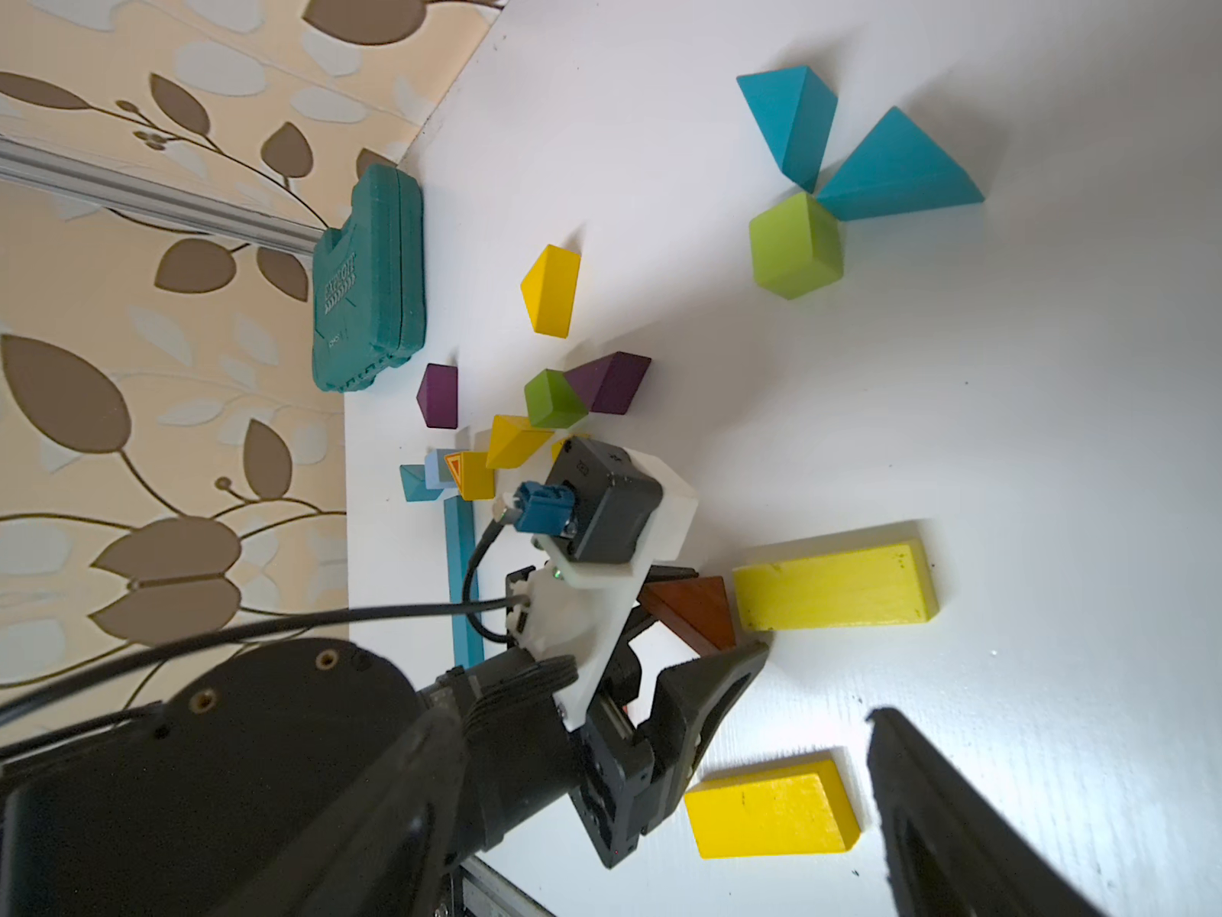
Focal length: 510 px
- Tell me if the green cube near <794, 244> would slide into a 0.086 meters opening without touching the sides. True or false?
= true
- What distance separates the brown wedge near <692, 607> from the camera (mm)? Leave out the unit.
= 261
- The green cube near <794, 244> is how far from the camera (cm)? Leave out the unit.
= 22
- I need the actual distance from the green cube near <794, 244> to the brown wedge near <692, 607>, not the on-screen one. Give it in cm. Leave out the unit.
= 17
